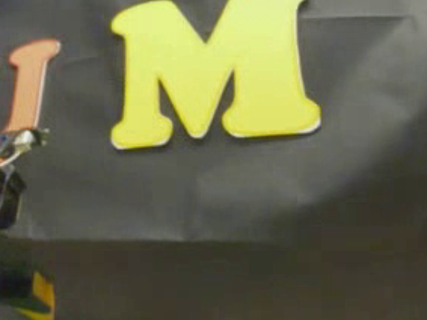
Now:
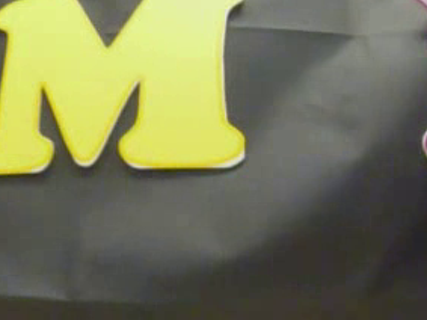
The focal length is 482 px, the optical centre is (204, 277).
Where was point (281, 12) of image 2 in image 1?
[341, 2]
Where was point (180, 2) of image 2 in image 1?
[257, 1]
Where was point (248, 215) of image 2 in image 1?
[325, 168]
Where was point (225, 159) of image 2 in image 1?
[306, 126]
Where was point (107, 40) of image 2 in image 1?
[204, 37]
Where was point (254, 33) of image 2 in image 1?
[320, 23]
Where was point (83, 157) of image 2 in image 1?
[196, 131]
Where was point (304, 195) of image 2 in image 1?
[370, 152]
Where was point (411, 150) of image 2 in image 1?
out of view
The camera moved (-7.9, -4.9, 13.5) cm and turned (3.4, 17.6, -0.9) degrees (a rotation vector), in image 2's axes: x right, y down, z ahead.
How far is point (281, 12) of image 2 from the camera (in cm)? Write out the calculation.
Match in image 1: (341, 2)
Lens distortion: too large to triangulate
Depth ≈ 53.6 cm
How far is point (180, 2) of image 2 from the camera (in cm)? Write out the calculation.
Match in image 1: (257, 1)
Lens distortion: too large to triangulate
Depth ≈ 54.5 cm
